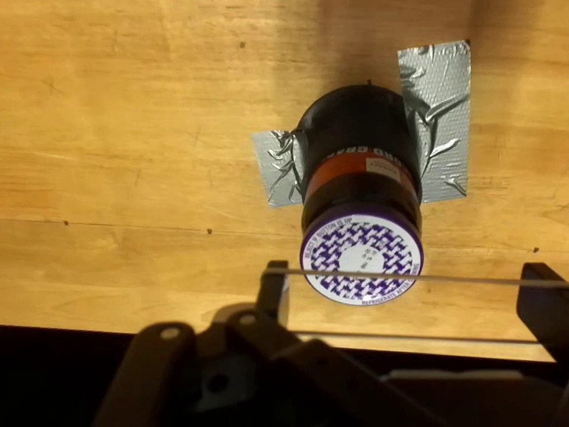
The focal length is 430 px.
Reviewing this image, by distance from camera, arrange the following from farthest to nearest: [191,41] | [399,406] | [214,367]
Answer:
[191,41] > [214,367] > [399,406]

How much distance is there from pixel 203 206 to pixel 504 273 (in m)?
0.280

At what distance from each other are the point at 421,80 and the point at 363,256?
150 mm

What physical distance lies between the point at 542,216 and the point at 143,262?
1.200 ft

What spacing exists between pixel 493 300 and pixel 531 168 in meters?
0.145

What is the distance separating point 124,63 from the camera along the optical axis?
0.328 m

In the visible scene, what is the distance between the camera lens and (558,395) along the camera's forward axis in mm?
85

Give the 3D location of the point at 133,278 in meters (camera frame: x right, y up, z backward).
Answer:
(-0.150, -0.065, -0.451)

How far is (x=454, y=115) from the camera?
0.311 m

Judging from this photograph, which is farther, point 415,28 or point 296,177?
point 296,177

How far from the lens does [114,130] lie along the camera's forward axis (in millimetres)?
360

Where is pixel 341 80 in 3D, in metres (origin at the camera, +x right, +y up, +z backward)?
(0.041, 0.096, -0.310)

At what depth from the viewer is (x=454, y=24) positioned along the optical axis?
0.911 ft

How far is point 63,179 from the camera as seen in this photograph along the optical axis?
1.297 feet

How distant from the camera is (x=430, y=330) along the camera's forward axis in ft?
1.435

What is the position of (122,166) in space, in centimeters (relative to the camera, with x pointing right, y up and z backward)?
(-13.5, 3.9, -37.9)

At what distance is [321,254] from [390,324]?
0.813 ft

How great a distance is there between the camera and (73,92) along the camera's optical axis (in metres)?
0.348

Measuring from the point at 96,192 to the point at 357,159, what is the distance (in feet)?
0.833

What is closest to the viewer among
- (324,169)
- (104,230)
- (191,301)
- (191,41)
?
(324,169)

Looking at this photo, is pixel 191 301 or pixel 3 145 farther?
pixel 191 301

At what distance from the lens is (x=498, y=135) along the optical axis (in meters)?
0.314

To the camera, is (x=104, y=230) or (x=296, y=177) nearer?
(x=296, y=177)
